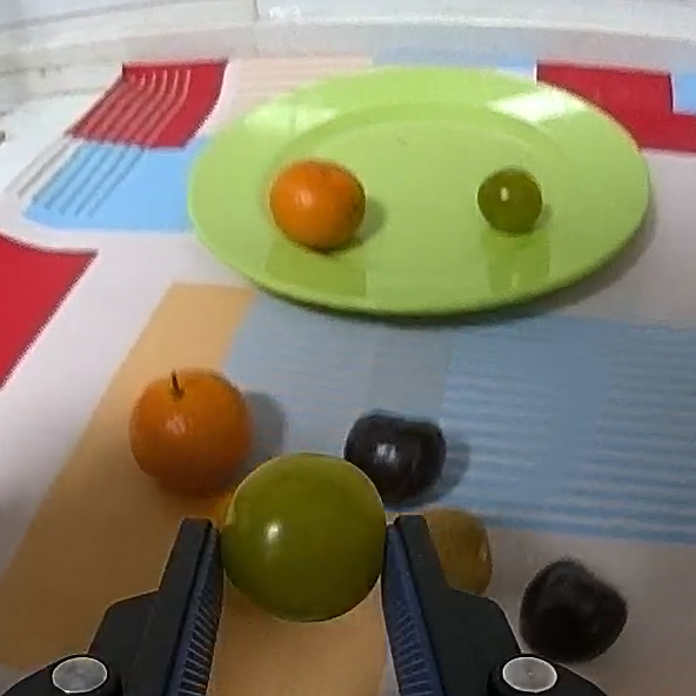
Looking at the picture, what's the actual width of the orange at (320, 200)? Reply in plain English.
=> I'd estimate 4.0 cm.
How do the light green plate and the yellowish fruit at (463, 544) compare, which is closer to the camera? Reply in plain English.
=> the yellowish fruit
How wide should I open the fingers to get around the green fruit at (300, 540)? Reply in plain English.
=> The green fruit at (300, 540): about 2.6 cm.
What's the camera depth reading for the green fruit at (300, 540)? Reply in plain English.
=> About 10.9 cm from the camera.
